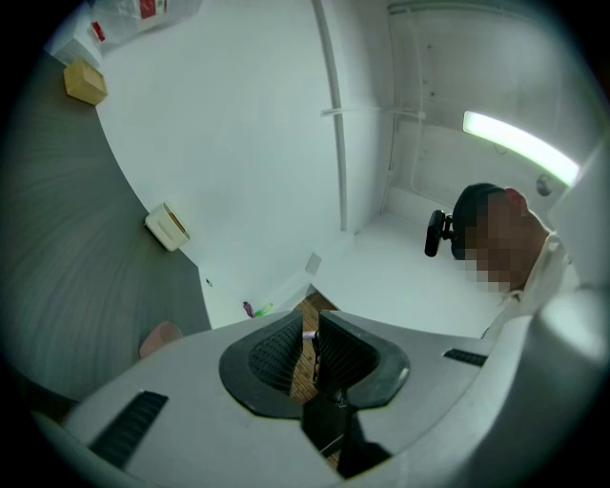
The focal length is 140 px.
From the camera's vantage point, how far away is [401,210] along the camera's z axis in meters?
1.78

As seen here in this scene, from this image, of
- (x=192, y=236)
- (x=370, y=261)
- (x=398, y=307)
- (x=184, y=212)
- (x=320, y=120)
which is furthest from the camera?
(x=370, y=261)

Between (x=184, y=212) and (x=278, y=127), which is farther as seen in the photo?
(x=278, y=127)

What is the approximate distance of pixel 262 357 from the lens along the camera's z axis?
6.5 cm

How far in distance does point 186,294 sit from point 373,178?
174.2 cm

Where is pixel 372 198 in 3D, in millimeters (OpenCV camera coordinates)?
(768, -496, 1569)

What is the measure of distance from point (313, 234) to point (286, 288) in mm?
554

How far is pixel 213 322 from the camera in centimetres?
49.5

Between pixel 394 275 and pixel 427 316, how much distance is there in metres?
0.49

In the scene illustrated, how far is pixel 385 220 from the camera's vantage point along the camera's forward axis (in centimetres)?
181.8

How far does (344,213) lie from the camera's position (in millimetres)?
1385

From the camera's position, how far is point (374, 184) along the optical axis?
4.771 ft

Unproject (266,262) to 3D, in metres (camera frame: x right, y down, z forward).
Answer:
(-0.301, 0.162, 1.048)

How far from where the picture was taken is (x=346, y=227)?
1496 mm

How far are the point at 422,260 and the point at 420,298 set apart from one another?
0.46 m

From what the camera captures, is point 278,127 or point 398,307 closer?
point 278,127

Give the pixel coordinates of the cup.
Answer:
[159,337]

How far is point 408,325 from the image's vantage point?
94.7 cm
